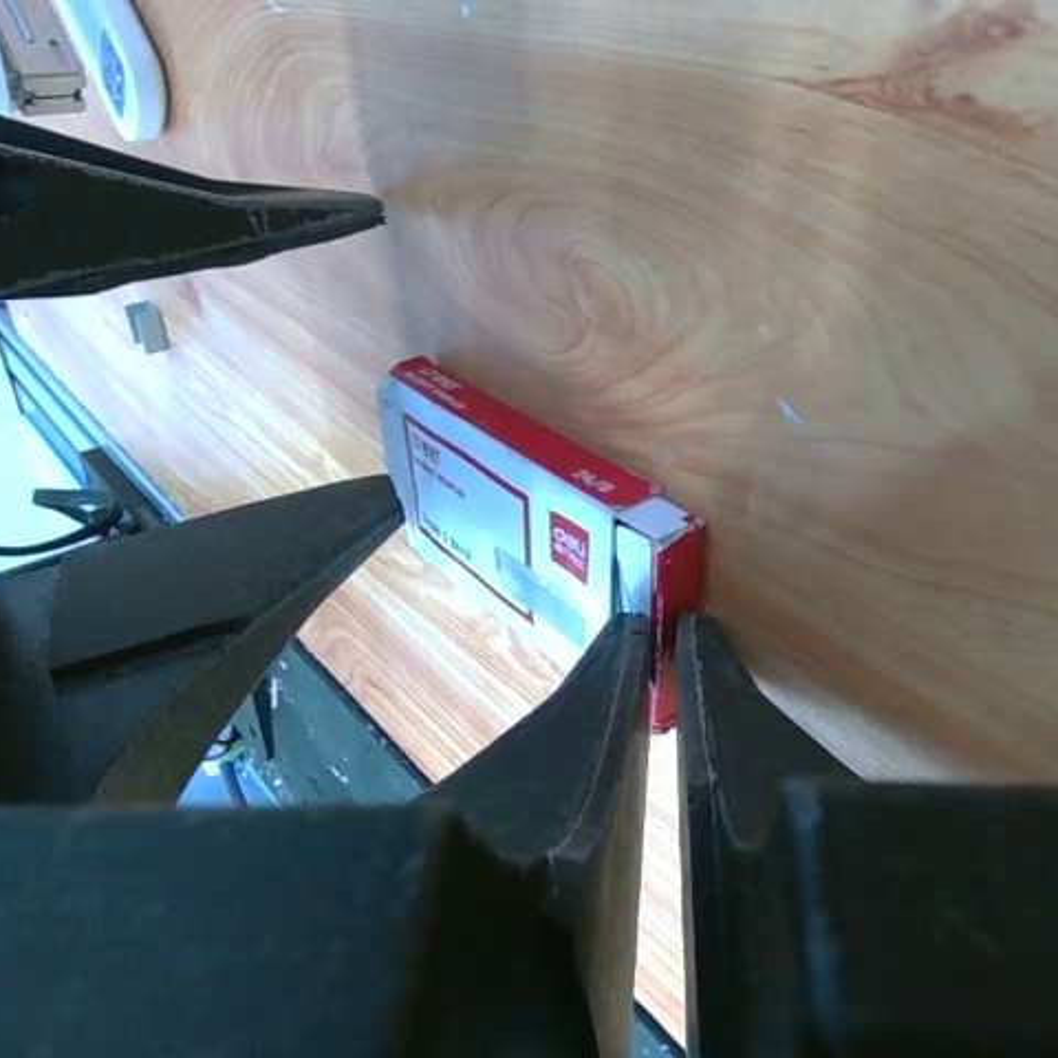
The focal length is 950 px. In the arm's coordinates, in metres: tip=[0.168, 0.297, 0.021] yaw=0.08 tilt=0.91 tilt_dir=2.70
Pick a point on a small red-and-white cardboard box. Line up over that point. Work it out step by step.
Small red-and-white cardboard box: pixel (556, 530)
Going straight down, the gripper lands at: (675, 612)
Error right in the picture ≈ -0.016 m
Error up in the picture ≈ 0.013 m
Picture right, in the arm's axes = (cos(yaw), sin(yaw)) = (cos(0.08), sin(0.08)) = (0.997, 0.080)
Picture up, in the arm's axes = (-sin(yaw), cos(yaw)) = (-0.080, 0.997)
Move = error right · picture right + error up · picture up = -0.016 · (0.997, 0.080) + 0.013 · (-0.080, 0.997) = (-0.017, 0.012) m
Goal = tip + move = (0.168, 0.297) + (-0.017, 0.012) = (0.151, 0.309) m
Distance to move = √((-0.017)² + 0.012²) = 0.021 m
Lined up to begin with (within 0.02 m)? 0.021 ≥ 0.02, so no
